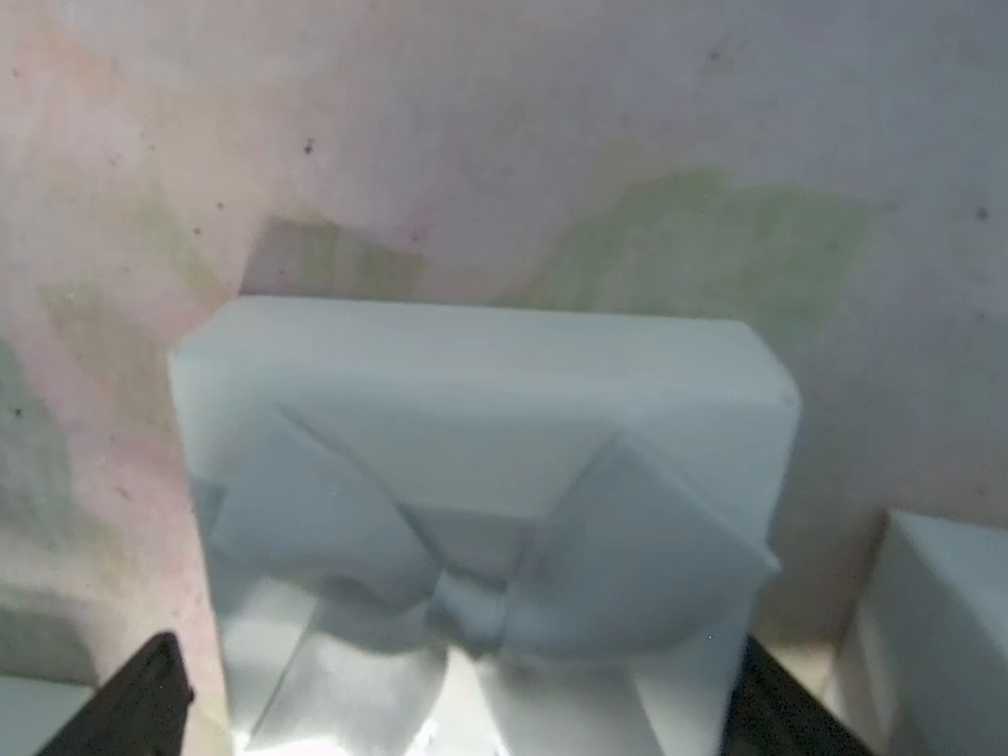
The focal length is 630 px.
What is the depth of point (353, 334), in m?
0.084
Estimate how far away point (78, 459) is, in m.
0.115
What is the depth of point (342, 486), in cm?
7.7
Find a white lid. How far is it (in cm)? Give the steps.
Pixel: (483, 451)
Endpoints: (205, 555), (763, 586)
Span in pixels = √((763 − 205)² + (586 − 555)²) = 559 px
Real span ≈ 6.9 cm
Depth = focal length × real span ÷ span in pixels = 630 × 6.9 ÷ 559 = 7.8 cm
